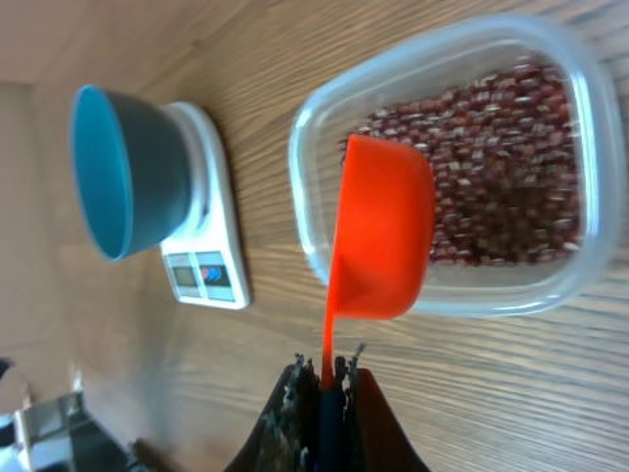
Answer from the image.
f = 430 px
Taking the surface at column 599, row 324 as the closer one, how much farther is the surface at column 1, row 150?
[A] 139.7 centimeters [B] 78.8 centimeters
B

Taking the surface at column 598, row 95 as the closer one, how much farther is the surface at column 503, row 366?
[A] 1.1 centimeters [B] 11.3 centimeters [C] 2.5 centimeters [D] 5.3 centimeters
B

I'd like to know the distance between the surface at column 587, row 231 and the surface at column 1, row 150.
[A] 66.6 centimeters [B] 37.6 centimeters [C] 117.8 centimeters
C

The surface at column 92, row 361 nearer to the lens than the surface at column 587, row 231?
[A] No [B] Yes
A

Depth reading at the surface at column 237, row 236?
[A] 30.6 centimeters [B] 43.9 centimeters [C] 21.3 centimeters [D] 14.8 centimeters
B

Length of the straight line joining the surface at column 598, row 95 and the surface at column 237, row 236?
[A] 58.5 centimeters [B] 96.3 centimeters [C] 35.5 centimeters [D] 158.6 centimeters
C

